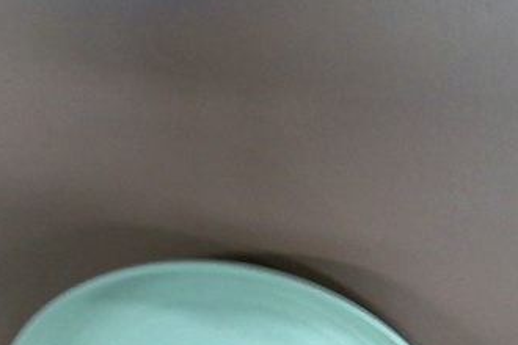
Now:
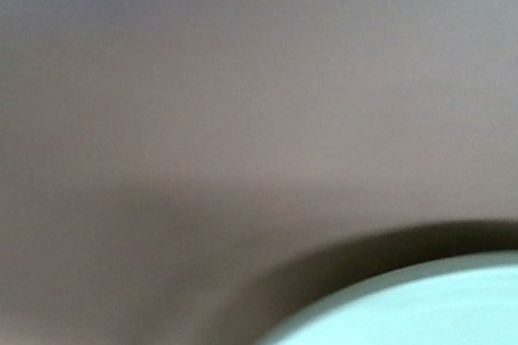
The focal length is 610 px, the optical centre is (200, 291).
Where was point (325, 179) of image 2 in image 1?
[102, 188]
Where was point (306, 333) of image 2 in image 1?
[87, 315]
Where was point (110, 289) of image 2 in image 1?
out of view
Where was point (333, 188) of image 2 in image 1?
[108, 196]
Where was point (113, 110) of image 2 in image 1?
out of view
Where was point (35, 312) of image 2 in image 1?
out of view
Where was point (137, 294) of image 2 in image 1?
out of view
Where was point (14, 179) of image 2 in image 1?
out of view
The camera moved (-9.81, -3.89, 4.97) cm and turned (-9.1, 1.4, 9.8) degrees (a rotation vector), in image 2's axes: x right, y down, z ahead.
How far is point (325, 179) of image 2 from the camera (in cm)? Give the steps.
In image 1: (102, 188)
Lens distortion: small
Without the rotation = (102, 188) rotated by (9.1, -1.4, -9.8) degrees = (57, 105)
Disparity in x = 57 − 325 = -268 px
Pixels from centre = 57 − 200 = -143 px
Depth = (focal length × move right − pixels from centre × move ahead) ÷ disparity = (610 × (-9.81) − (-143) × 4.97) ÷ (-268) = (-5984.1 − (-710.71)) ÷ (-268) = -5273.39 ÷ (-268) = 19.7 cm
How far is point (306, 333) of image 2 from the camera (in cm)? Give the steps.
In image 1: (87, 315)
Lens distortion: small
Without the rotation = (87, 315) rotated by (9.1, -1.4, -9.8) degrees = (69, 239)
Disparity in x = 69 − 306 = -237 px
Pixels from centre = 69 − 200 = -131 px
Depth = (focal length × move right − pixels from centre × move ahead) ÷ disparity = (610 × (-9.81) − (-131) × 4.97) ÷ (-237) = (-5984.1 − (-651.07)) ÷ (-237) = -5333.03 ÷ (-237) = 22.5 cm
